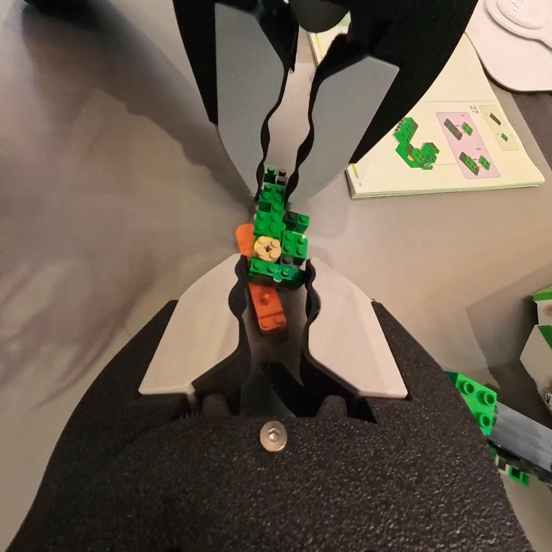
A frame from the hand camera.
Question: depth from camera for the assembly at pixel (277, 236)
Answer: approximately 13.9 centimetres

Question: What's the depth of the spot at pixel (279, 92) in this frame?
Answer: approximately 9.4 centimetres

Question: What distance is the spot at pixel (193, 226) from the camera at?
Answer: approximately 15.7 centimetres

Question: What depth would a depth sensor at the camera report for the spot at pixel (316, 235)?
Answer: approximately 16.6 centimetres

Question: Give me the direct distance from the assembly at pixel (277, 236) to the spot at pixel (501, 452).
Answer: approximately 16.0 centimetres

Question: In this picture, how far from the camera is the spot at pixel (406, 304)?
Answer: approximately 15.9 centimetres

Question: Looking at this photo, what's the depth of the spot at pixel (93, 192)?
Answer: approximately 15.5 centimetres

